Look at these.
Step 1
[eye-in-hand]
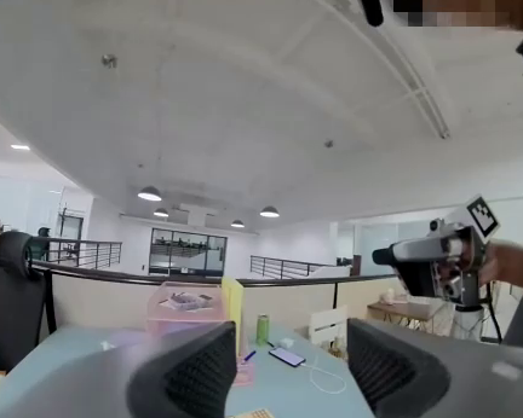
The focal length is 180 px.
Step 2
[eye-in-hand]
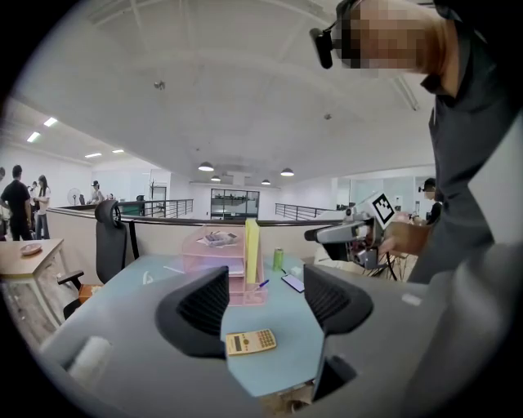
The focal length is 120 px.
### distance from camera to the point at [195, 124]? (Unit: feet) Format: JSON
{"estimate_ft": 9.6}

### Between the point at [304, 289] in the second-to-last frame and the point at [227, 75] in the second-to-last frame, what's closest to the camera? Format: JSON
{"estimate": "point at [304, 289] in the second-to-last frame"}

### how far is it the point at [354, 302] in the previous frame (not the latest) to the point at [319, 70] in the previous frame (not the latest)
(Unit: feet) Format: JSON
{"estimate_ft": 9.4}

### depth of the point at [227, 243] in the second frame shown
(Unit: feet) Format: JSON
{"estimate_ft": 1.7}

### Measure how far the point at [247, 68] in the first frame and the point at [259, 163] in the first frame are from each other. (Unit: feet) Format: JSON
{"estimate_ft": 8.1}

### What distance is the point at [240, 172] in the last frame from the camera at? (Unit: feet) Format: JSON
{"estimate_ft": 21.3}

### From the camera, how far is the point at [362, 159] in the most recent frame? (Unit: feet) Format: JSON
{"estimate_ft": 9.3}

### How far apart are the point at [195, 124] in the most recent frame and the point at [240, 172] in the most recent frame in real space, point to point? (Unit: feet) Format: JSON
{"estimate_ft": 12.1}

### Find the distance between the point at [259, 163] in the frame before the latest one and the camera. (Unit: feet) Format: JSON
{"estimate_ft": 15.1}

